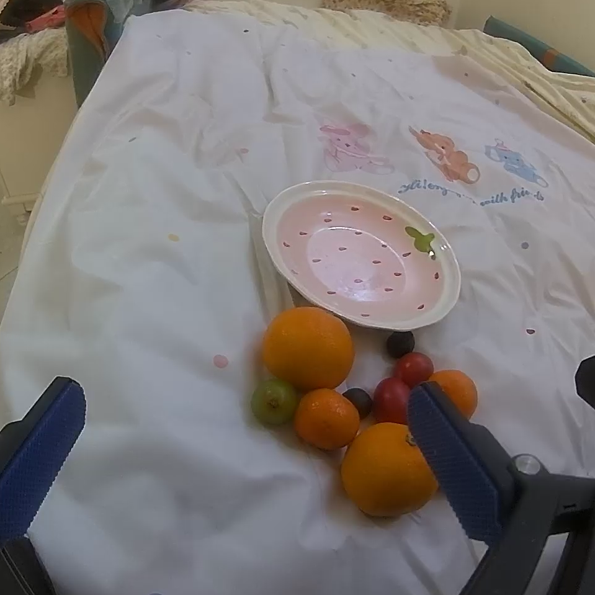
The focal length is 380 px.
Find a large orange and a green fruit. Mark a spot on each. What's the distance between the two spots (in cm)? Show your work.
Large orange: at (306, 344), depth ≈ 23.9 cm
Green fruit: at (275, 399), depth ≈ 22.9 cm
Offset across the image ≈ 3.9 cm
Depth offset = 23.9 − 22.9 = 1.0 cm
Distance = √(offset across the image² + depth offset²) = √(3.9² + 1.0²) = 4.0 cm
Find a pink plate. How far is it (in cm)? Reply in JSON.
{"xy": [358, 251], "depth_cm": 37.3}
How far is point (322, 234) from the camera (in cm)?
38.2
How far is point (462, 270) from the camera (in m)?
0.352
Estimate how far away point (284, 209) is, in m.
0.373
